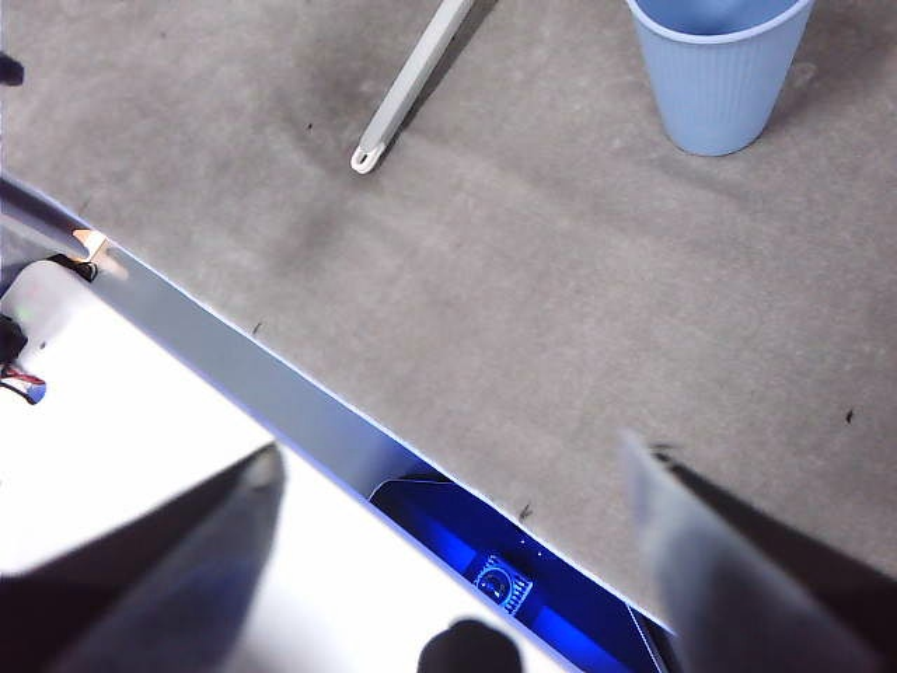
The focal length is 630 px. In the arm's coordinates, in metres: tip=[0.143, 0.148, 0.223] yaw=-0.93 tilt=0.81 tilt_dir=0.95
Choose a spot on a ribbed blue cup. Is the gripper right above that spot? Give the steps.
Ribbed blue cup: pixel (718, 55)
Going straight down, the gripper lands at: (587, 553)
Gap right in the picture: about 0.080 m
Gap up in the picture: about 0.201 m
Picture right, in the arm's axes = (cos(yaw), sin(yaw)) = (cos(-0.93), sin(-0.93)) = (0.598, -0.802)
Picture up, in the arm's axes = (-sin(yaw), cos(yaw)) = (0.802, 0.598)
Move = gap right * picture right + gap up * picture up = 0.080 * (0.598, -0.802) + 0.201 * (0.802, 0.598) = (0.209, 0.056) m
Goal = tip + move = (0.143, 0.148) + (0.209, 0.056) = (0.352, 0.204) m
Distance to move = sqrt(0.209^2 + 0.056^2) = 0.216 m
Lined up (within 0.02 m)? 0.216 >= 0.02, so no
